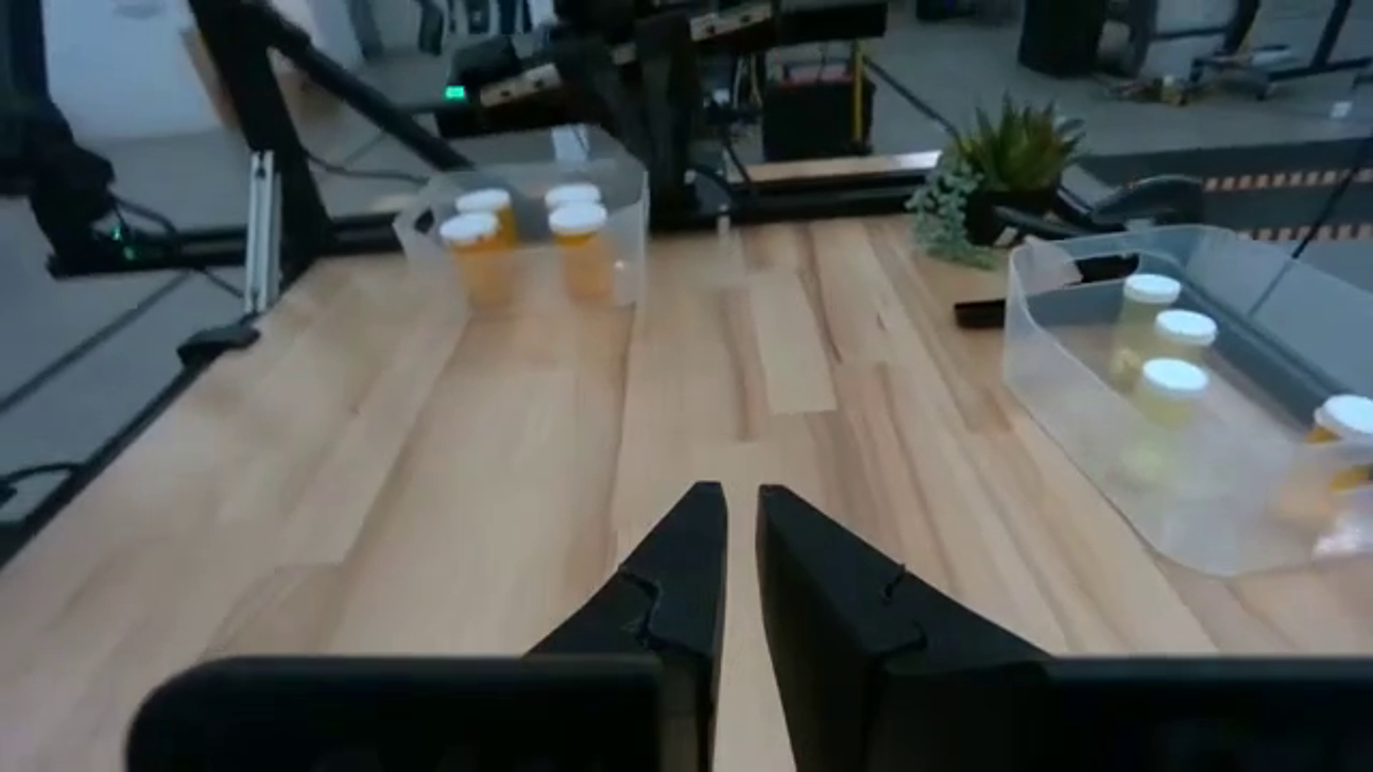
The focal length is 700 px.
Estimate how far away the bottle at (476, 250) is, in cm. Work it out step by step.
Real size ≈ 7.7 cm
Edge pixels: (464, 215), (497, 308)
Apparent size = √((497 - 464)² + (308 - 215)²) = 99 px
Distance = focal length × real size / apparent size = 700 × 7.7 / 99 = 54.4 cm
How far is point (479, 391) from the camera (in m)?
0.478
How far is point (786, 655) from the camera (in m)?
0.090
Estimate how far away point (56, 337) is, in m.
0.633
